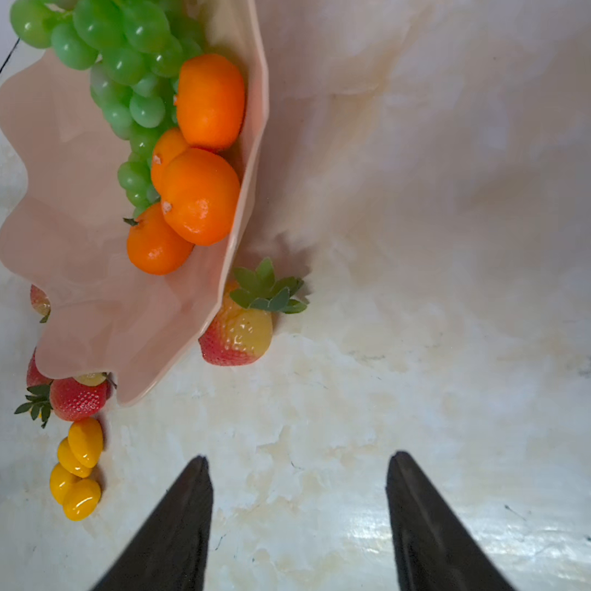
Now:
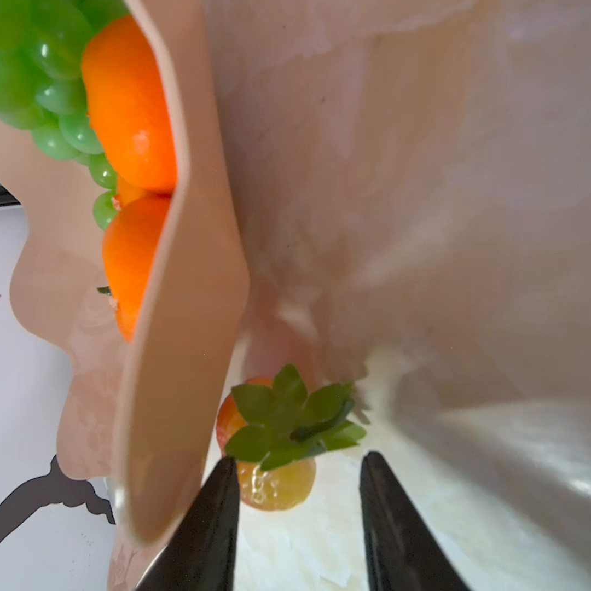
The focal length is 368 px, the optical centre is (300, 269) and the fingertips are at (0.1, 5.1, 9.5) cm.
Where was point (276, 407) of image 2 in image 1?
[256, 284]
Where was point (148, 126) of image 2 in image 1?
[218, 107]
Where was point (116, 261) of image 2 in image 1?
[184, 174]
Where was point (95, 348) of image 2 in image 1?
[80, 290]
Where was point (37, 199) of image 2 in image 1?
[43, 166]
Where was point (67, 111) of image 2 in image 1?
[145, 95]
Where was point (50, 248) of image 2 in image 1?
[42, 205]
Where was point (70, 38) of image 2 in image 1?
[172, 55]
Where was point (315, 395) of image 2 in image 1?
[278, 282]
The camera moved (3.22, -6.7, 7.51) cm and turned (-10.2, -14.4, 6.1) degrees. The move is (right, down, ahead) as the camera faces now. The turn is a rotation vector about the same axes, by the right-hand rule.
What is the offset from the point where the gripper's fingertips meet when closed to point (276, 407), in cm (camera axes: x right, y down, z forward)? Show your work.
In image 1: (256, 284)
Lens distortion: small
Corrected for the turn = (256, 284) rotated by (10.2, 14.4, -6.1) degrees = (347, 218)
Parallax in y = 218 - 407 = -189 px
Pixels from centre = 218 - 269 = -51 px
Depth = (focal length * move down - pixels from centre * move ahead) / parallax = (368 * (-6.7) - (-51) * 7.51) / (-189) = (-2465.6 - (-383.01)) / (-189) = -2082.59 / (-189) = 11.0 cm
Right of the camera ~ -0.7 cm
Down from the camera ~ 3.9 cm
Offset = (right, down, depth) - fingertips = (-0.7, 3.9, 11.0) - (0.1, 5.1, 9.5) = (-0.8, -1.2, 1.5) cm
Between the fingers? no
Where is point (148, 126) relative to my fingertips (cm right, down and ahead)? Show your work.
In image 1: (218, 107)
Lens distortion: small
Corrected for the turn = (218, 107) rotated by (10.2, 14.4, -6.1) degrees = (287, 34)
Parallax in x = 287 - 148 = 139 px
Pixels from centre = 287 - 300 = -13 px
Depth = (focal length * move right - pixels from centre * move ahead) / parallax = (368 * 3.22 - (-13) * 7.51) / 139 = (1184.96 - (-97.63)) / 139 = 1282.59 / 139 = 9.2 cm
Right of the camera ~ -3.8 cm
Down from the camera ~ -3.3 cm
Offset = (right, down, depth) - fingertips = (-3.8, -3.3, 9.2) - (0.1, 5.1, 9.5) = (-3.9, -8.4, -0.3) cm
Between the fingers? no
